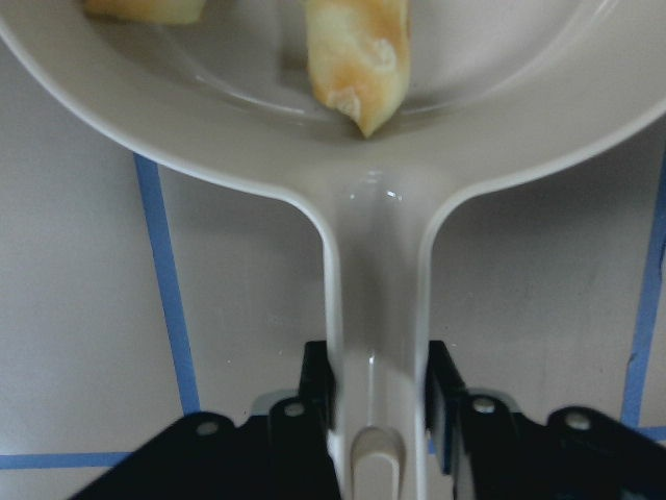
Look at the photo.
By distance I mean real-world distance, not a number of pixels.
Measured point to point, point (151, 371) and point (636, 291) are 0.248 meters apart.
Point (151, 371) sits 0.253 meters from the camera.
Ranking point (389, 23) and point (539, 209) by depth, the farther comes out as point (539, 209).
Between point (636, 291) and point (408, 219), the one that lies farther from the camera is point (636, 291).
